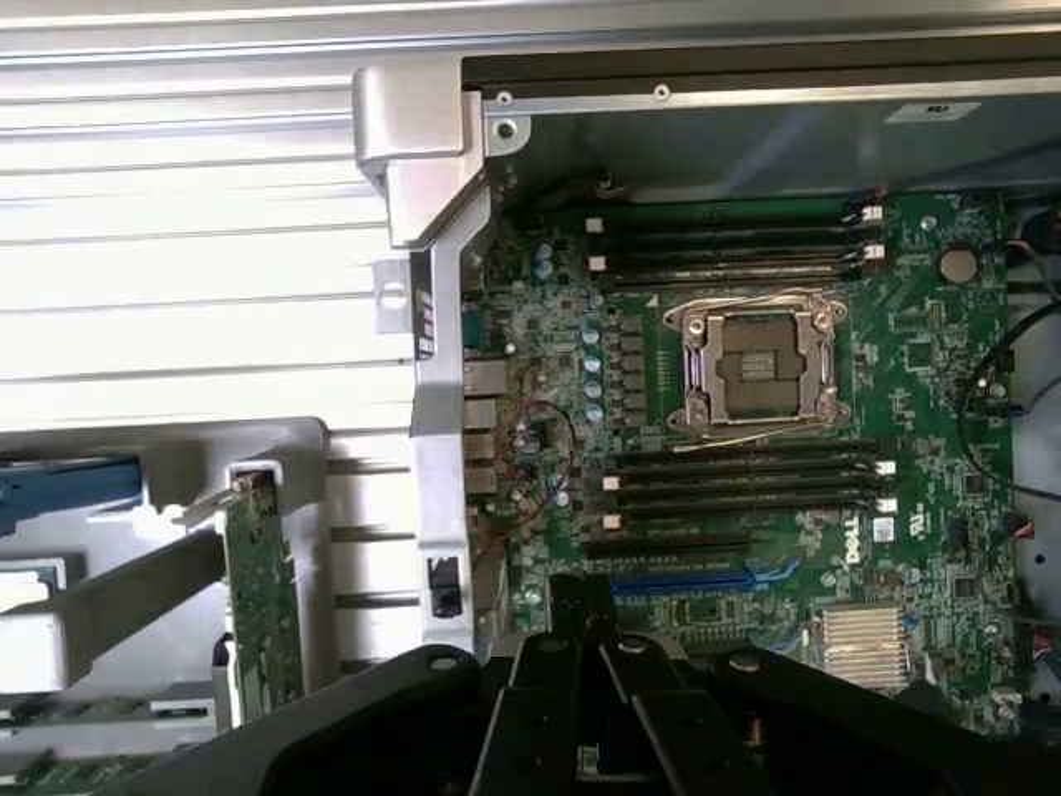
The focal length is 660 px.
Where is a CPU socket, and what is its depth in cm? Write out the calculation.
Pixel: (756, 352)
Opposite edges: (683, 366), (834, 361)
Size in the image = sqrt((834 - 683)**2 + (366 - 361)**2) = 151 px
Actual size ~ 8.3 cm
Depth = focal length * actual size / size in the image = 660 * 8.3 / 151 = 36.3 cm
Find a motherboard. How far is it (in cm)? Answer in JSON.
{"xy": [717, 388], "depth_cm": 35.0}
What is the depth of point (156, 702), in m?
0.352
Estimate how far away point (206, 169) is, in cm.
37.4
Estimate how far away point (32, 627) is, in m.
0.233
